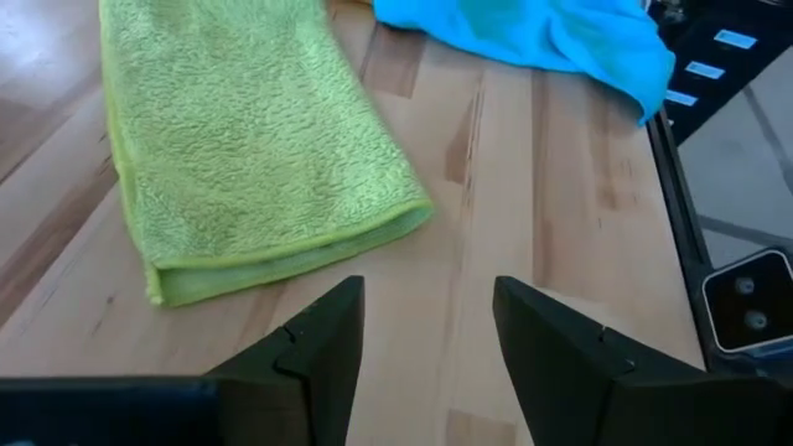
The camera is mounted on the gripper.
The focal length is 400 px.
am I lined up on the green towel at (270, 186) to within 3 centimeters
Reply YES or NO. NO
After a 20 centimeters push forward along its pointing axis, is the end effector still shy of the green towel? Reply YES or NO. NO
